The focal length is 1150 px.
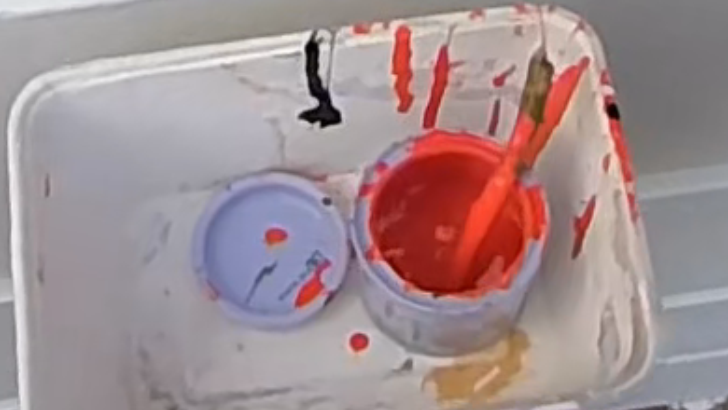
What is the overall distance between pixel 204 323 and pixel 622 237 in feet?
0.474

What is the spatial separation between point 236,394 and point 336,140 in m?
0.091

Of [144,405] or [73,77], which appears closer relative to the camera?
[73,77]

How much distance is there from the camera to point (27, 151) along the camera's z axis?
1.087 ft

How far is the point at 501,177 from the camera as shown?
337 mm

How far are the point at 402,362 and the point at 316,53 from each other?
0.352 ft

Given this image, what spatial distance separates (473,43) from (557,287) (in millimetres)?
85

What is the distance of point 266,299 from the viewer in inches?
15.24

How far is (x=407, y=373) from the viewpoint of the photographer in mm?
379

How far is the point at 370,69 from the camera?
354 mm

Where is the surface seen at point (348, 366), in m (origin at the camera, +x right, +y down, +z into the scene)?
(-0.005, 0.054, 0.379)

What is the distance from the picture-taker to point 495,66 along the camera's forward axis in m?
0.362

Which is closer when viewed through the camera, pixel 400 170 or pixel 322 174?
pixel 400 170

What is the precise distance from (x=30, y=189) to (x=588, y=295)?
0.169m

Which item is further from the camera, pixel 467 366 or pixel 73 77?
pixel 467 366

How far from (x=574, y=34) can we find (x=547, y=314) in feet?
0.309

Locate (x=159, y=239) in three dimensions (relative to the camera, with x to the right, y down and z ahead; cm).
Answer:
(-7.1, 1.2, 39.7)

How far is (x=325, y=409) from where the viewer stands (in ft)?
1.232

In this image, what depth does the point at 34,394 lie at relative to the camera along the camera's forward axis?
1.005ft

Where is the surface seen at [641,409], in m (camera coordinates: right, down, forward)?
(0.374, 0.276, 1.552)

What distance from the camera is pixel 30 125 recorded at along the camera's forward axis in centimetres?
33.5
